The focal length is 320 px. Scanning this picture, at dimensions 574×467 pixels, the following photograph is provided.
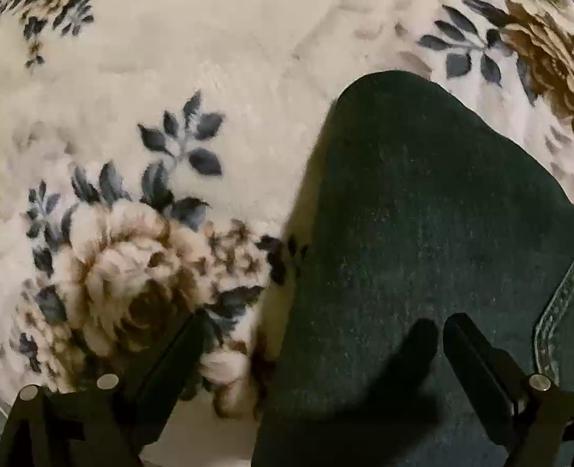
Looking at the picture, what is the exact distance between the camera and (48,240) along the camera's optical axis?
0.154 metres

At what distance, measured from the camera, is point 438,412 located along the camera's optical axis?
4.25 inches

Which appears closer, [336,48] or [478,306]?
[478,306]

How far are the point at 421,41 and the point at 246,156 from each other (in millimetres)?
125

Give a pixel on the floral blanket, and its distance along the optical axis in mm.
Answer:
(194, 54), 149 mm

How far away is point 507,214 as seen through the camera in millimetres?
126

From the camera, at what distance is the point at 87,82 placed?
0.146 meters

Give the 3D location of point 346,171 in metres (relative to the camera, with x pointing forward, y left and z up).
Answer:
(0.134, -0.025, 0.027)

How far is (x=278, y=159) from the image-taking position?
0.501 ft

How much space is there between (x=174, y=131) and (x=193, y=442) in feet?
0.558

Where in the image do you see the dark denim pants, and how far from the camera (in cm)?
(423,246), 12.0 cm

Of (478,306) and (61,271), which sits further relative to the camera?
(61,271)

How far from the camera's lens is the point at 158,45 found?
0.485 feet

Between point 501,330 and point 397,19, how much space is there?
0.599 ft

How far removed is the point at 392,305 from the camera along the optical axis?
0.379 feet

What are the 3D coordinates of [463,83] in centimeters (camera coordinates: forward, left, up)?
(15.2, -10.2, 8.8)

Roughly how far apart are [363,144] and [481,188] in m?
0.059

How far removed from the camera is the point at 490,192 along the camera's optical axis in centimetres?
12.6
